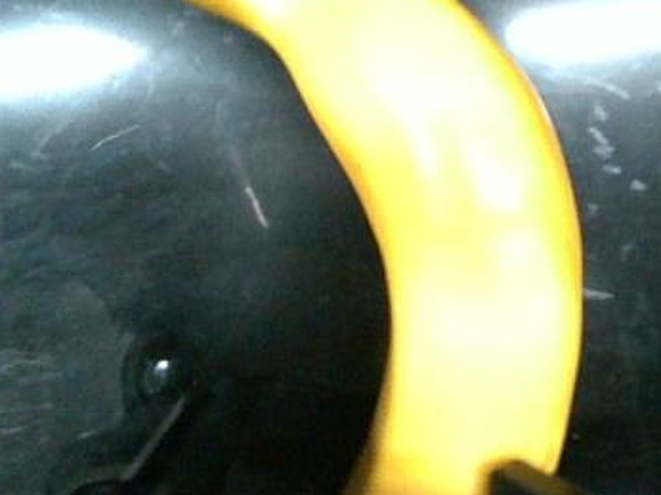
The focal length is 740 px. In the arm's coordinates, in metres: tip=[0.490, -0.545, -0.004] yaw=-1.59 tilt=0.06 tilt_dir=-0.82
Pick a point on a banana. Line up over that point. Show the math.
Banana: pixel (438, 130)
Spot straight below the gripper: (366, 456)
Gap right in the image ≈ 0.014 m
Gap up in the image ≈ 0.071 m
Image right, in the arm's axes = (cos(yaw), sin(yaw)) = (cos(-1.59), sin(-1.59)) = (-0.019, -1.000)
Image up, in the arm's axes = (-sin(yaw), cos(yaw)) = (1.000, -0.019)
Move = gap right × image right + gap up × image up = 0.014 × (-0.019, -1.000) + 0.071 × (1.000, -0.019) = (0.071, -0.015) m
New position = tip + move = (0.490, -0.545) + (0.071, -0.015) = (0.561, -0.560) m
Length of the move = √(0.071² + (-0.015)²) = 0.073 m
Already lined up (within 0.02 m)? 0.073 ≥ 0.02, so no
